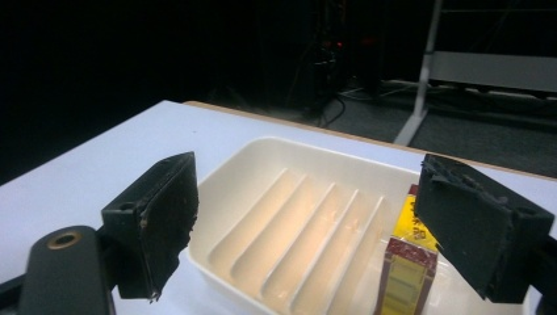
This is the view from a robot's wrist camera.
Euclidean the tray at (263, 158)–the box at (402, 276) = 19.1 centimetres
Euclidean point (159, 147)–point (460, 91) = 204.2 centimetres
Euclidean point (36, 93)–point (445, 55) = 174.3 centimetres
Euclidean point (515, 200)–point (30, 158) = 121.2 centimetres
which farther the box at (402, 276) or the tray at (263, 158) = The tray
